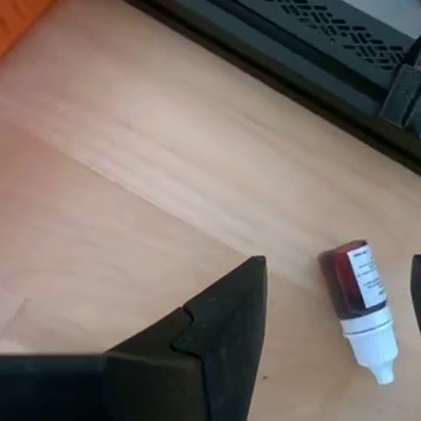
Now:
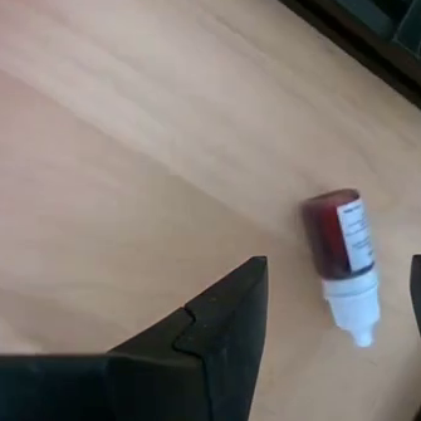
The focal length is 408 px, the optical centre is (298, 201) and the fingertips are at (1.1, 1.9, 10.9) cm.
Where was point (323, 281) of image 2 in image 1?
[341, 321]
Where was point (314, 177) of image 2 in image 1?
[329, 234]
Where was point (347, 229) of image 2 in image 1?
[358, 270]
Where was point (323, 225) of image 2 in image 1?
[337, 269]
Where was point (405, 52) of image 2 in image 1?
[390, 125]
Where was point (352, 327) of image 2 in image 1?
[372, 363]
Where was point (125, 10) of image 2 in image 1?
[172, 114]
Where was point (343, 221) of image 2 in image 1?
[354, 263]
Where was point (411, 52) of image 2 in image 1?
[394, 124]
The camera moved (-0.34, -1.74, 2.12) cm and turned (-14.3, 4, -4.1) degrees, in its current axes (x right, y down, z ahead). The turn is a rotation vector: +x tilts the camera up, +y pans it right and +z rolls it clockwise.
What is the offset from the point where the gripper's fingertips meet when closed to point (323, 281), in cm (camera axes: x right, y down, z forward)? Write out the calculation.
Match in image 1: (341, 321)
Lens distortion: small
With the camera's turn undone = (341, 321) rotated by (14.3, -4, 4.1) degrees = (306, 217)
Shift in y = 217 - 281 = -64 px
Pixels from centre = 217 - 201 = 16 px
Depth = (focal length * move down - pixels from centre * move ahead) / shift = (408 * (-1.74) - 16 * 2.12) / (-64) = (-709.92 - 33.92) / (-64) = -743.84 / (-64) = 11.6 cm
Right of the camera = (x - centre x) * depth / focal length = (323 - 298) * 11.6 / 408 = 0.7 cm
Down from the camera = (y - centre y) * depth / focal length = (281 - 201) * 11.6 / 408 = 2.3 cm
From the fingertips = (right, down, depth) - fingertips = (0.7, 2.3, 11.6) - (1.1, 1.9, 10.9) = (-0.4, 0.4, 0.7) cm
If I closed now, would that point be between the fingertips? yes
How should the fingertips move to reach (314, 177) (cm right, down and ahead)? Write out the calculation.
Match in image 1: (329, 234)
Lens distortion: small
With the camera's turn undone = (329, 234) rotated by (14.3, -4, 4.1) degrees = (302, 133)
Shift in y = 133 - 177 = -44 px
Pixels from centre = 133 - 201 = -68 px
Depth = (focal length * move down - pixels from centre * move ahead) / shift = (408 * (-1.74) - (-68) * 2.12) / (-44) = (-709.92 - (-144.16)) / (-44) = -565.76 / (-44) = 12.9 cm
Right of the camera = (x - centre x) * depth / focal length = (314 - 298) * 12.9 / 408 = 0.5 cm
Down from the camera = (y - centre y) * depth / focal length = (177 - 201) * 12.9 / 408 = -0.8 cm
From the fingertips = (right, down, depth) - fingertips = (0.5, -0.8, 12.9) - (1.1, 1.9, 10.9) = (-0.6, -2.7, 2.0) cm
If I closed now, would that point be between the fingertips? no
